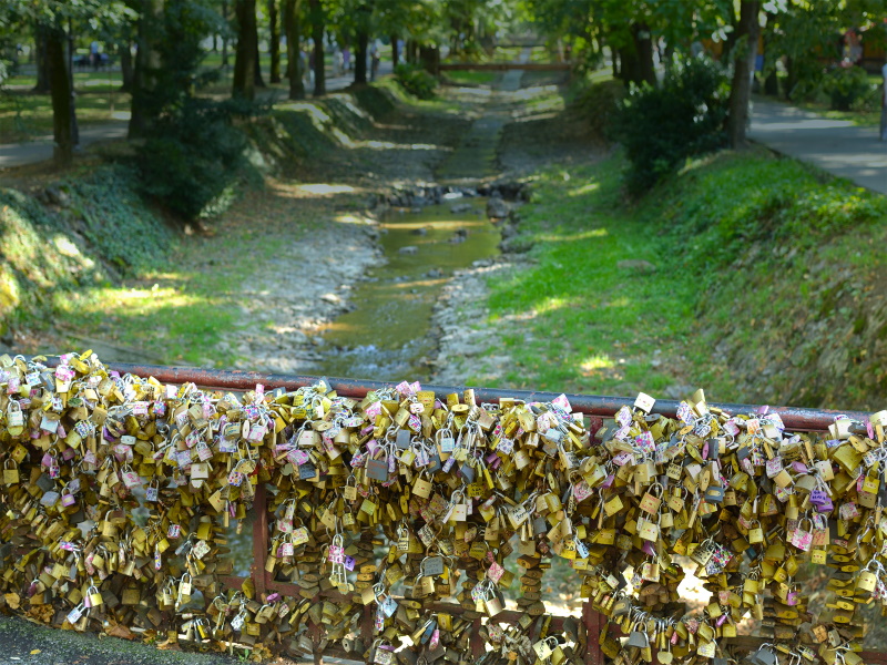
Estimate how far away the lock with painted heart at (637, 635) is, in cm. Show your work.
Edges: (639, 622), (639, 648)
Real size ≈ 8.9 cm
Apparent size = 648 − 622 = 26 px
Focal length ≈ 900 px
Distance from the camera = focal length × real size ÷ apparent size = 900 × 8.9 ÷ 26 = 308.1 cm
